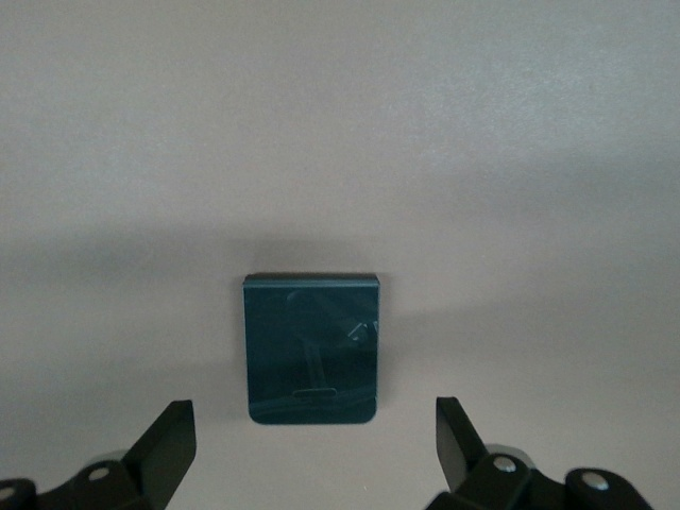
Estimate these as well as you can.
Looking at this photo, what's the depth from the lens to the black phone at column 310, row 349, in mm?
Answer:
214 mm
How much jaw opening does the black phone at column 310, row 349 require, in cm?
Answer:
6.8 cm
